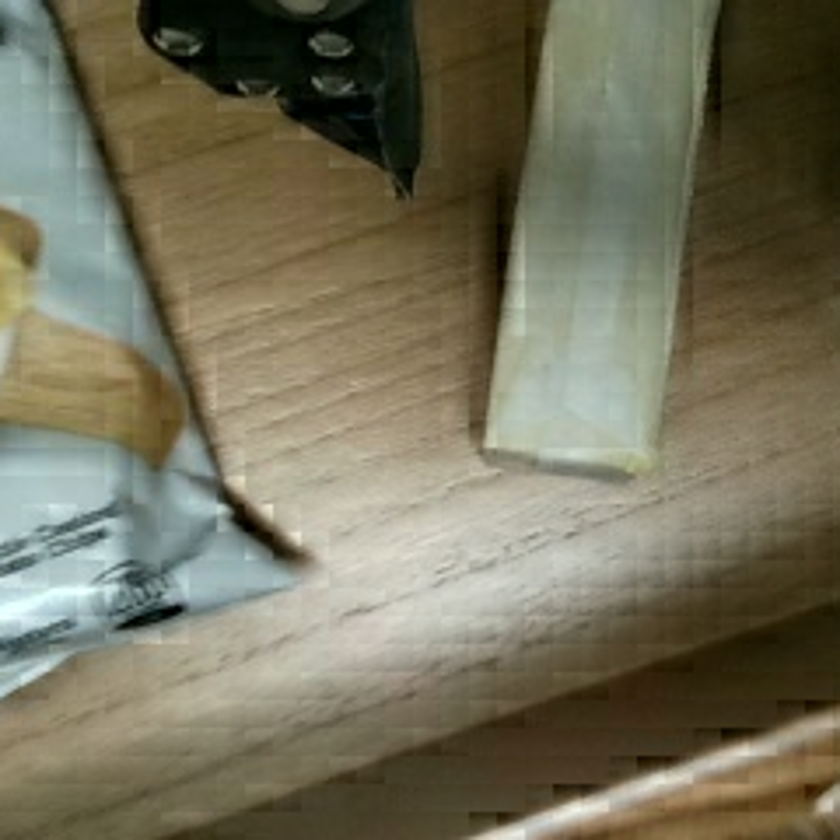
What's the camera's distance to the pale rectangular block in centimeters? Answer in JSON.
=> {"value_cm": 19.2}
